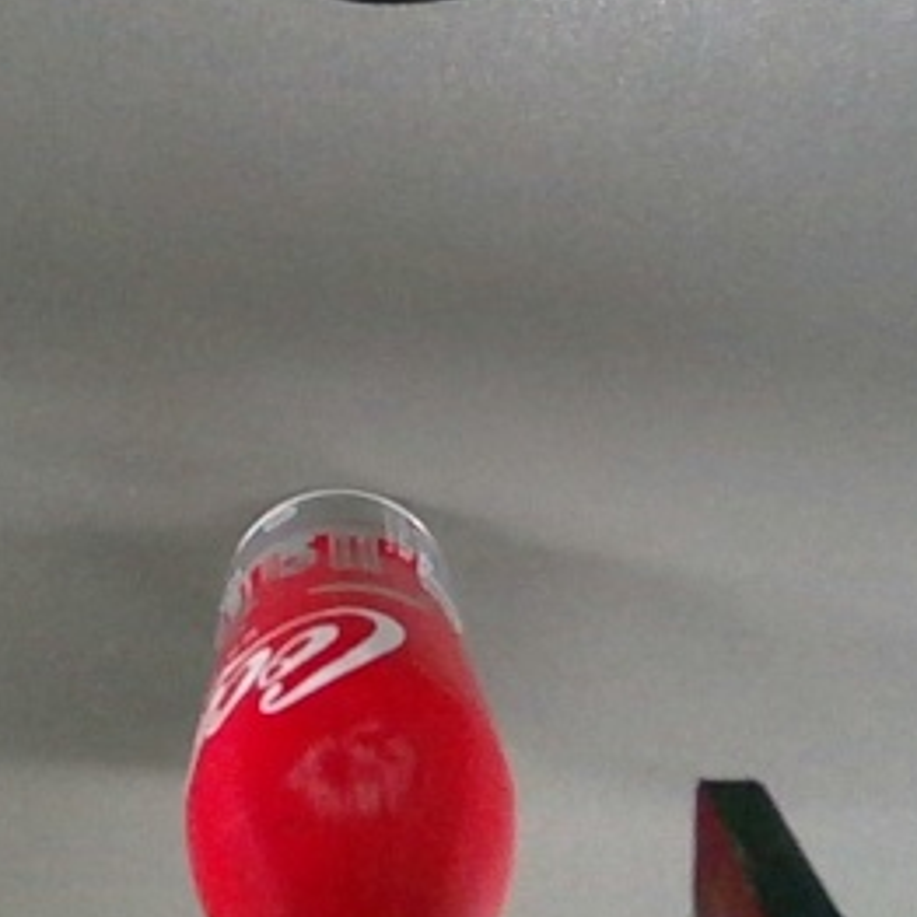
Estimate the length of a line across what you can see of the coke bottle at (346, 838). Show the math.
True size ~ 4.6 cm
Edges: (187, 838), (512, 838)
Size in pixels = 512 - 187 = 325 px
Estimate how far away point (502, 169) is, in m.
0.298
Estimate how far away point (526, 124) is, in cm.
29.7
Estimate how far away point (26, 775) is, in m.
0.312
